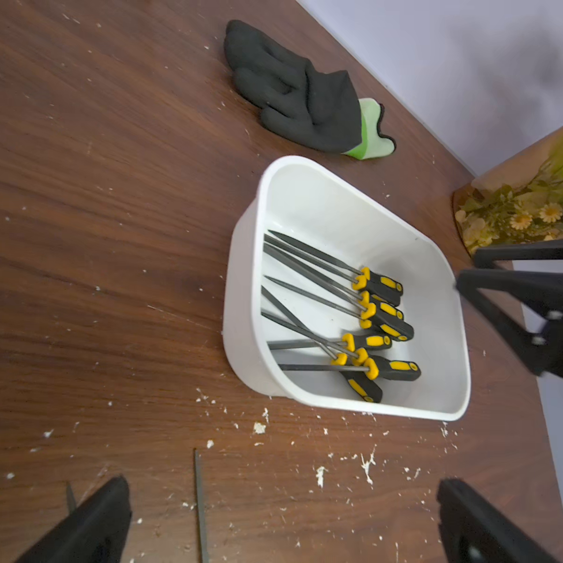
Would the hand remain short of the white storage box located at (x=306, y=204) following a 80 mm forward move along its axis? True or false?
true
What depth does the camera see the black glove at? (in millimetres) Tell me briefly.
Roughly 336 mm.
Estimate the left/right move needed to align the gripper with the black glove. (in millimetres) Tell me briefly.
Estimate: 28 mm to the right.
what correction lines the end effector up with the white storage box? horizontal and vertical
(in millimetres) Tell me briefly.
It needs 22 mm to the right and 39 mm up.
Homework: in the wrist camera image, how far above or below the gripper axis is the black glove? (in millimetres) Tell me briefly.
A correction of 118 mm up.
